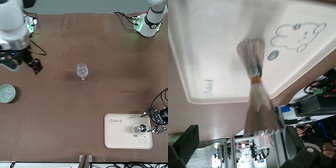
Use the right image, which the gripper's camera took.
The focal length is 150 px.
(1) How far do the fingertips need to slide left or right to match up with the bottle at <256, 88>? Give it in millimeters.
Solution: right: 16 mm
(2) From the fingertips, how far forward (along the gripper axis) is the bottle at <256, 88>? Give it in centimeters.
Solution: 2.0 cm
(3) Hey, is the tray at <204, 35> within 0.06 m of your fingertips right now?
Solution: no
